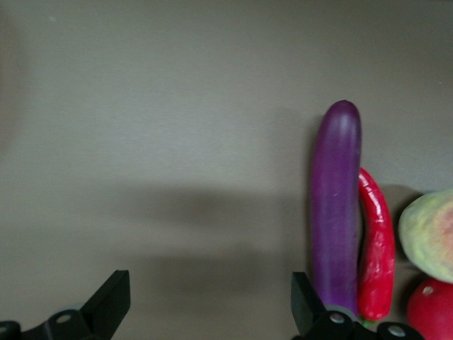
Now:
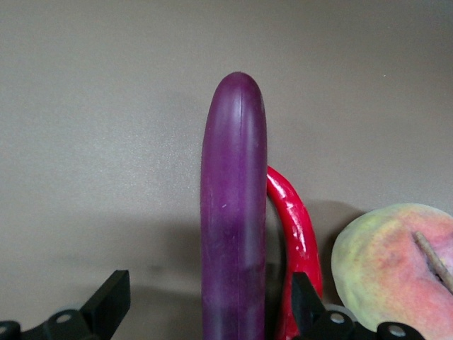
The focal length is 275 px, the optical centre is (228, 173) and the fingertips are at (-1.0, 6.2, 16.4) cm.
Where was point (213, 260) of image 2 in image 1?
[326, 230]
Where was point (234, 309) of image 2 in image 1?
[341, 262]
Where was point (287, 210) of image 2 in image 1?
[368, 194]
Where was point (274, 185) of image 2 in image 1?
[358, 176]
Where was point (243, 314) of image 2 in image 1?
[346, 265]
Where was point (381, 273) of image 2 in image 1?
[444, 237]
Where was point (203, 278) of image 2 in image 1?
[316, 242]
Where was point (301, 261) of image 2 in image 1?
[380, 229]
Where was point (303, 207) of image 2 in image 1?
[380, 191]
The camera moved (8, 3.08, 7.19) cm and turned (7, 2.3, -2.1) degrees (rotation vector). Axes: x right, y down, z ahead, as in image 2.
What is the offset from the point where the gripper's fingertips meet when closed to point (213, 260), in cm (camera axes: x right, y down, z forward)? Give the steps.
In image 1: (326, 230)
Lens distortion: small
Without the rotation = (326, 230) rotated by (-7, -2.3, 2.1) degrees = (314, 269)
Parallax in x = 314 − 213 = 101 px
Pixels from centre = 314 − 228 = 86 px
Depth = (focal length × move right − pixels from centre × move ahead) ÷ parallax = (275 × 8 − 86 × 7.19) ÷ 101 = (2200 − 618.34) ÷ 101 = 1581.66 ÷ 101 = 15.7 cm
Right of the camera = (x − centre x) × depth ÷ focal length = (213 − 228) × 15.7 ÷ 275 = -0.9 cm
Down from the camera = (y − centre y) × depth ÷ focal length = (260 − 173) × 15.7 ÷ 275 = 5.0 cm
Offset = (right, down, depth) − fingertips = (-0.9, 5.0, 15.7) − (-1.0, 6.2, 16.4) = (0.1, -1.2, -0.7) cm
Between the fingers? maybe
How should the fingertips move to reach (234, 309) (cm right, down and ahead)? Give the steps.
In image 1: (341, 262)
Lens distortion: small
Without the rotation = (341, 262) rotated by (-7, -2.3, 2.1) degrees = (329, 303)
Parallax in x = 329 − 234 = 95 px
Pixels from centre = 329 − 228 = 101 px
Depth = (focal length × move right − pixels from centre × move ahead) ÷ parallax = (275 × 8 − 101 × 7.19) ÷ 95 = (2200 − 726.19) ÷ 95 = 1473.81 ÷ 95 = 15.5 cm
Right of the camera = (x − centre x) × depth ÷ focal length = (234 − 228) × 15.5 ÷ 275 = 0.3 cm
Down from the camera = (y − centre y) × depth ÷ focal length = (309 − 173) × 15.5 ÷ 275 = 7.7 cm
Offset = (right, down, depth) − fingertips = (0.3, 7.7, 15.5) − (-1.0, 6.2, 16.4) = (1.3, 1.5, -0.9) cm
Between the fingers? maybe
